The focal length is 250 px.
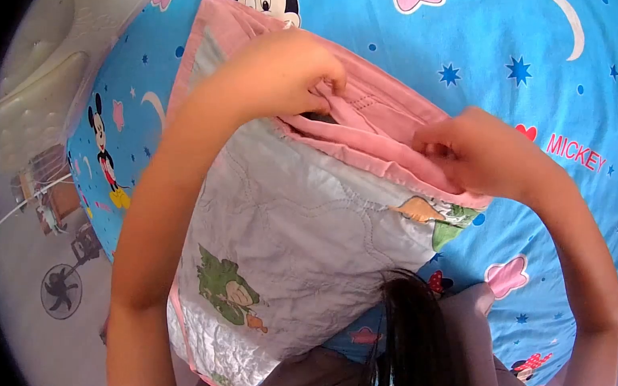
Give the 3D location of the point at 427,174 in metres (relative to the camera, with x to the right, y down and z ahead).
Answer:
(0.100, -0.016, 0.192)

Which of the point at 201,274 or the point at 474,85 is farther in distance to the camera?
the point at 201,274

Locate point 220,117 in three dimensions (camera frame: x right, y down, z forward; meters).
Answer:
(-0.064, -0.053, 0.162)

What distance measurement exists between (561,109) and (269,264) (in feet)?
1.483

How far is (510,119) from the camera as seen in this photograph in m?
0.184

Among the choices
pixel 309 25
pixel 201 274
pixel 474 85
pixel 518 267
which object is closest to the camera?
pixel 474 85

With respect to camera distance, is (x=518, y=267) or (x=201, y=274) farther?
(x=201, y=274)

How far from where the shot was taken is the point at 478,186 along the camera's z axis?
15.4 centimetres

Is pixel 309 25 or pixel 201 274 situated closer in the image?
pixel 309 25

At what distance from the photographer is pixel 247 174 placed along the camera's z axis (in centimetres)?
30.6

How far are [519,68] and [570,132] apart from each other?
108 millimetres

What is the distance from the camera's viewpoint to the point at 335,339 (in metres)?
0.503

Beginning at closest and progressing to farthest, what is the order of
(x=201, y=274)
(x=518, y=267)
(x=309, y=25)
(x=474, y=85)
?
(x=474, y=85), (x=309, y=25), (x=518, y=267), (x=201, y=274)

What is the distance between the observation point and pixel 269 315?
0.463m

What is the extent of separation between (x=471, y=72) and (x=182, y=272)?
0.661 meters

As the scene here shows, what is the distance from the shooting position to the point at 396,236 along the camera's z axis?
271 millimetres

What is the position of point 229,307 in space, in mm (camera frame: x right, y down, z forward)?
(-197, 263, 513)

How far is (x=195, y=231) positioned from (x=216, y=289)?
0.516ft

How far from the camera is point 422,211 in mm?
214

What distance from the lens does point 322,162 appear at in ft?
0.757

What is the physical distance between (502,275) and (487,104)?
26.5 centimetres

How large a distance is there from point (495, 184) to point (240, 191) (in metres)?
0.289

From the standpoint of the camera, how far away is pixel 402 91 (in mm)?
223
